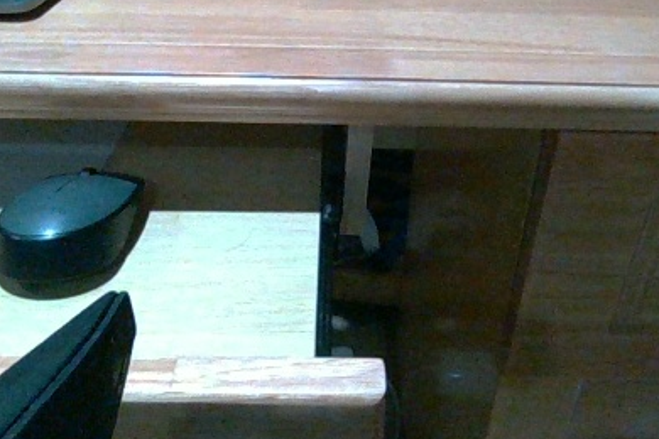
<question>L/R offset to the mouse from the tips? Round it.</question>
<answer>Something like 13 centimetres left.</answer>
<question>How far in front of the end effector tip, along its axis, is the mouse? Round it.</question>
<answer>Around 17 centimetres to go.</answer>
